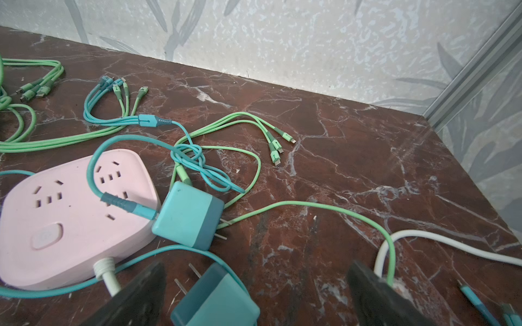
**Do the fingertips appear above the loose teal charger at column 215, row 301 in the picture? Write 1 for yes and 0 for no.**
1.

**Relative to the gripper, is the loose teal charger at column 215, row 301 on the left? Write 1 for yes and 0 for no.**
1

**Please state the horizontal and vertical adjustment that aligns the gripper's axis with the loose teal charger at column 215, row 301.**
Left: 25 millimetres and down: 43 millimetres.

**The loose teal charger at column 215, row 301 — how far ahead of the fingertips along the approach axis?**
9 millimetres.

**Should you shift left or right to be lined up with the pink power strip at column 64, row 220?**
Left.

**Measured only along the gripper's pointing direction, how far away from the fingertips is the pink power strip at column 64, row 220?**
46 millimetres.

